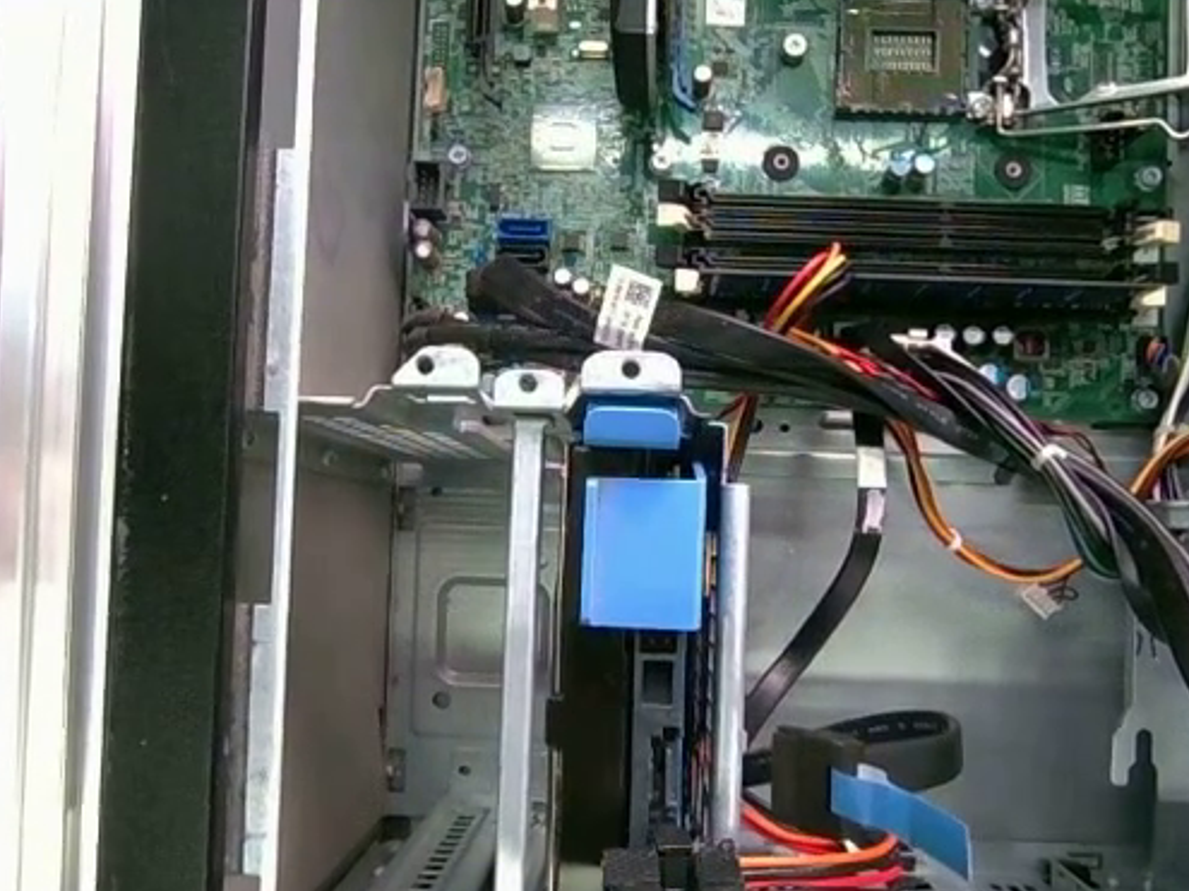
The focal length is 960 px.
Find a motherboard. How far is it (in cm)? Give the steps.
Location: (692, 102)
Edges: (411, 172), (1166, 172)
Apparent span = 1166 - 411 = 755 px
Real span ≈ 24.1 cm
Distance from the camera = focal length × real span / apparent span = 960 × 24.1 / 755 = 30.6 cm
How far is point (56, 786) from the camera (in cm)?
32.8
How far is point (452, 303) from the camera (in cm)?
30.8
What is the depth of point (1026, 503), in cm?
31.8
